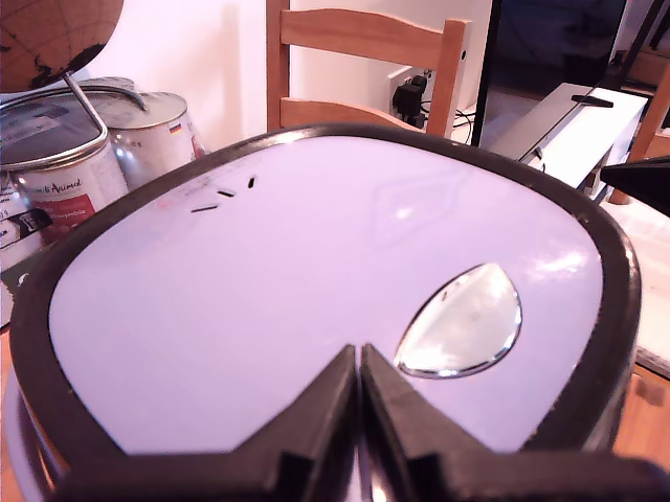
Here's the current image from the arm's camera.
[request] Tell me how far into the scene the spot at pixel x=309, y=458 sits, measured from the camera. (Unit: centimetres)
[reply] Approximately 7.5 cm.
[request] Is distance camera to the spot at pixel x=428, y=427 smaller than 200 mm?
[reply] yes
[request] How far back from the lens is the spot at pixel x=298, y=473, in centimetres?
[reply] I'd estimate 6.6 cm.
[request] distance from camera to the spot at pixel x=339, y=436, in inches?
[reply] Estimated at 3.8 in.
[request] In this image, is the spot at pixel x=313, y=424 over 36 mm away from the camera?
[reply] yes
